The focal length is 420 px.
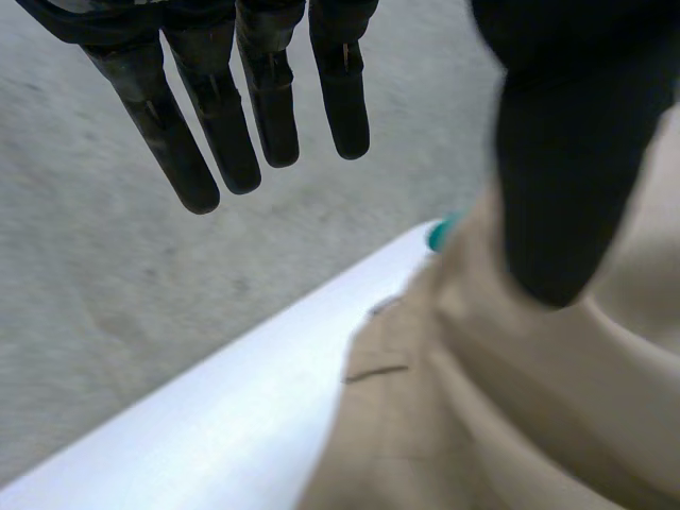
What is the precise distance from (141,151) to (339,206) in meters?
0.35

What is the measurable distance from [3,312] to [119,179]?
0.22m

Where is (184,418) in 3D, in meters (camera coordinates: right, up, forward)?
(-0.171, -0.174, 0.453)

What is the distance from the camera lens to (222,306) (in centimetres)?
65.2

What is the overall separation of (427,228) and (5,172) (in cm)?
68.8

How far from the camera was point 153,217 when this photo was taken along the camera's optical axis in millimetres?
599

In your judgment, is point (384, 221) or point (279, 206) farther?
point (384, 221)

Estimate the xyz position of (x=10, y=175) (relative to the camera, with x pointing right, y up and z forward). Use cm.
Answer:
(-40.3, 10.1, 50.3)

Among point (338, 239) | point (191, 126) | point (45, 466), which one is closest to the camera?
point (45, 466)

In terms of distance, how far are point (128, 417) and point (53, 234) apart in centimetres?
25.1

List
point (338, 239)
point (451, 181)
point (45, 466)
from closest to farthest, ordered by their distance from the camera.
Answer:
point (45, 466), point (338, 239), point (451, 181)

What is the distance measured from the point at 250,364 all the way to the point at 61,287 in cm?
26.1

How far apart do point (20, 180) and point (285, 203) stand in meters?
0.37

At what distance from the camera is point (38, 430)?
1.652 ft

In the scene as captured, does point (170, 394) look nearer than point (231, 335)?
Yes

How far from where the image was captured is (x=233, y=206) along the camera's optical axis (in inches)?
26.52

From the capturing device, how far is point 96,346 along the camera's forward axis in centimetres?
54.5

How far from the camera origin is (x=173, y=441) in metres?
0.41

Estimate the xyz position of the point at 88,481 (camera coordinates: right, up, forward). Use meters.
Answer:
(-0.249, -0.220, 0.407)

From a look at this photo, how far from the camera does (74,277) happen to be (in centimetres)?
53.7

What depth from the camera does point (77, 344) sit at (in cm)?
53.3

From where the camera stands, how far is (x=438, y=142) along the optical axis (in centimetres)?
99.0

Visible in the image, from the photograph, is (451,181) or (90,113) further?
(451,181)
